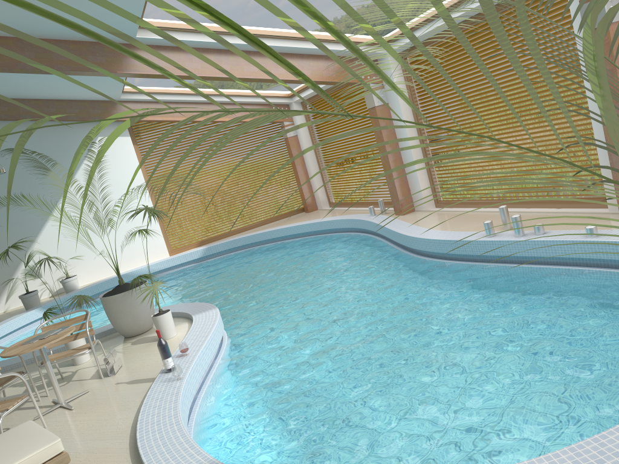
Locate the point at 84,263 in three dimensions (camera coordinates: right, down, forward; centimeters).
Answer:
(-561, 79, 1338)

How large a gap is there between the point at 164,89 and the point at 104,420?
10037 millimetres

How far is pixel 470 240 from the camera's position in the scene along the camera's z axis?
7.02 metres

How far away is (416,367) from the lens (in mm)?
4656

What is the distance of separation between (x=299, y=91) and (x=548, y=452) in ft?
38.7

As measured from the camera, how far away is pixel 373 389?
4.49 metres

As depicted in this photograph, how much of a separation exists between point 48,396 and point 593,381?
17.4ft

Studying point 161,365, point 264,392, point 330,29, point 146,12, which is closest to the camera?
point 330,29

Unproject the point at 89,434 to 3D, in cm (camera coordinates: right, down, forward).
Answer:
(-187, 172, 456)

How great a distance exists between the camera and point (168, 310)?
22.3ft

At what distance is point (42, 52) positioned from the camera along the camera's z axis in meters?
8.13

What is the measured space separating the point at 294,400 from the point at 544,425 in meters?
2.09

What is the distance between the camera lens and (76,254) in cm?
1330

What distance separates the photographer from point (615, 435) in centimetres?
261

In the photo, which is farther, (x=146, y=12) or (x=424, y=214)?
(x=146, y=12)

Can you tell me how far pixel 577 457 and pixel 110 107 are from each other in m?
12.9

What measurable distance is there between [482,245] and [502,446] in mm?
3889

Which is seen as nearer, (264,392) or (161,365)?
(264,392)

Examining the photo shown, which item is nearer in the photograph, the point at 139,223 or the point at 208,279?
the point at 208,279

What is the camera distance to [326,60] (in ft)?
32.4

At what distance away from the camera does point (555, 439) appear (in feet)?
10.6

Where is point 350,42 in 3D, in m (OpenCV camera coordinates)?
(0.03, -0.14, 0.41)

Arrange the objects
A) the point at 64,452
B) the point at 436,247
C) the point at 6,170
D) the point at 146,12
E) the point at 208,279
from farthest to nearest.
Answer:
the point at 146,12 → the point at 6,170 → the point at 208,279 → the point at 436,247 → the point at 64,452
